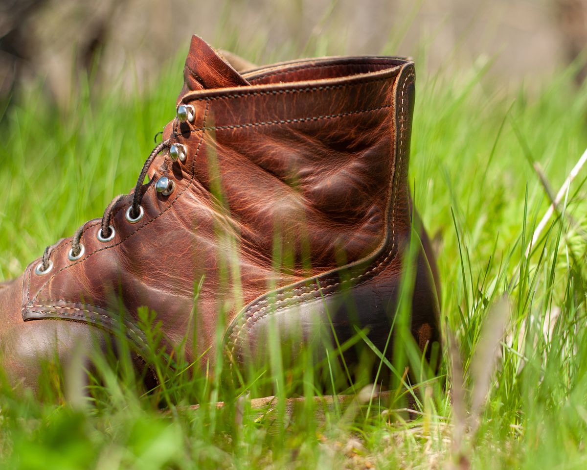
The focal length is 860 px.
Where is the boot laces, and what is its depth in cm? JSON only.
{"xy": [106, 216], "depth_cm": 47.2}
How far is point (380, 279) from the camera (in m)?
0.453
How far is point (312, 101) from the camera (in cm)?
43.9
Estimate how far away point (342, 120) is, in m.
0.442
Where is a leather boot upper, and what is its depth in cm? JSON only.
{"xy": [252, 203], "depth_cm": 45.1}
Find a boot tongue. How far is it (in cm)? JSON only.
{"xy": [202, 79], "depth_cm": 45.7}
